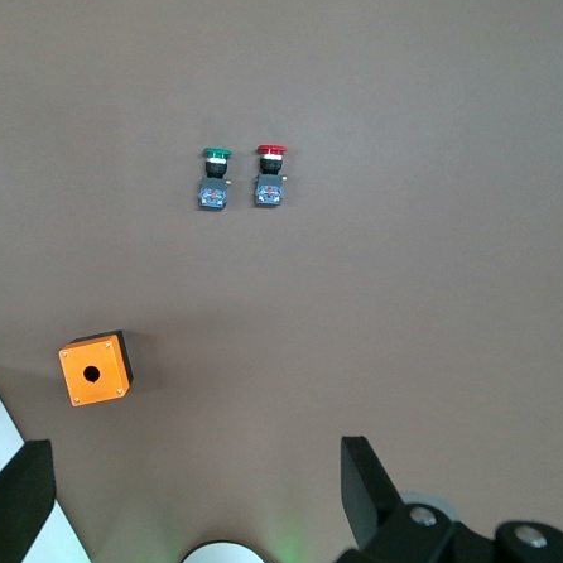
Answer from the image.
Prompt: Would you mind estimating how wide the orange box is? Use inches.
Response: 3 in, roughly.

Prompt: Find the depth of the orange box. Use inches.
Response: Roughly 26 in from the viewpoint.

